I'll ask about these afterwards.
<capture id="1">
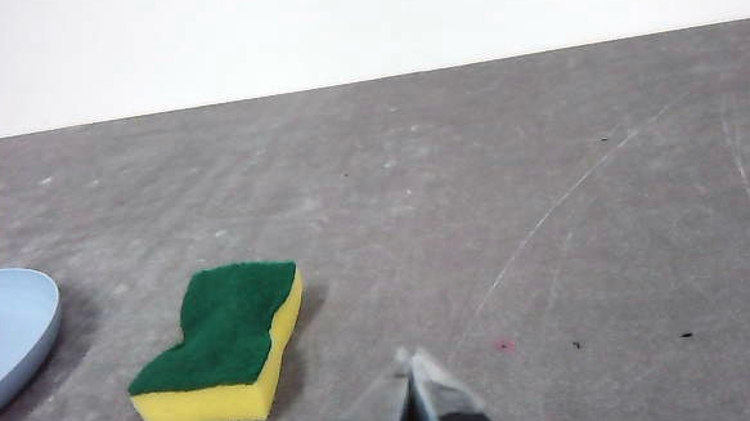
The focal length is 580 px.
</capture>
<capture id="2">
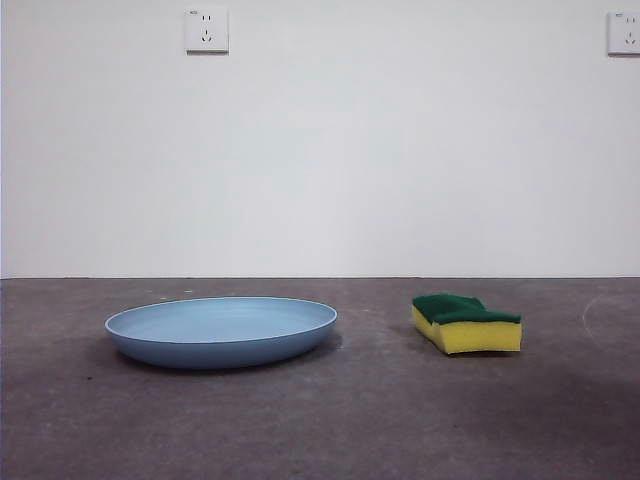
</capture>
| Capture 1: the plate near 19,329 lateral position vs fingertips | Left 26.1 cm. |
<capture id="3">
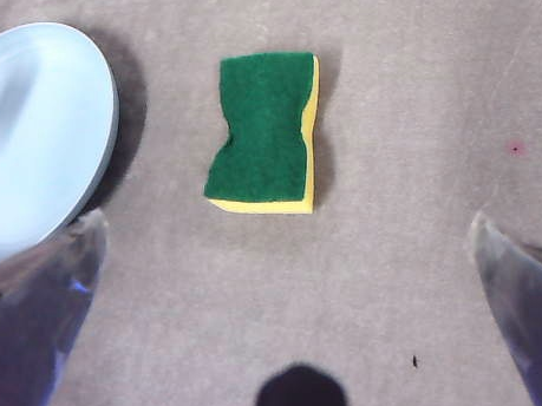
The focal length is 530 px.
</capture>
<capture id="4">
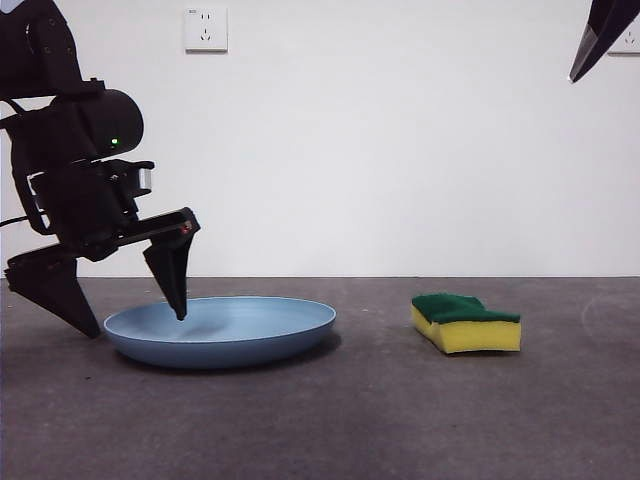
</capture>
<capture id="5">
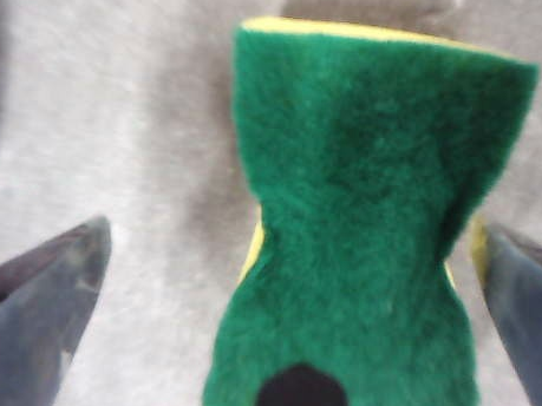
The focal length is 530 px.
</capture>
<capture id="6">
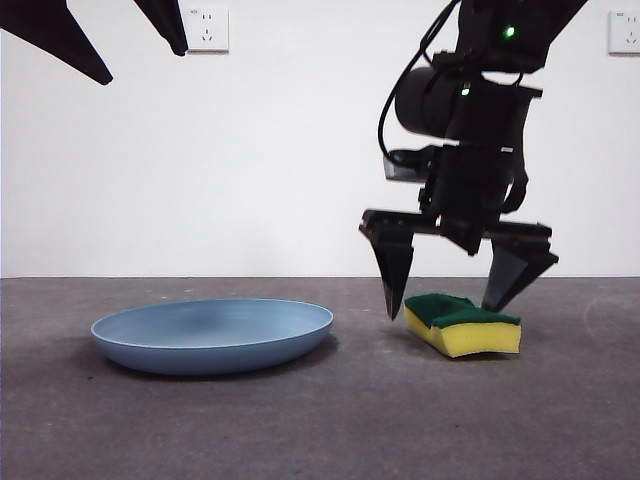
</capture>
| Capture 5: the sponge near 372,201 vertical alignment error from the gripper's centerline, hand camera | Up 1.3 cm. |
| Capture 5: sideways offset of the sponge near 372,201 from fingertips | Right 1.8 cm. |
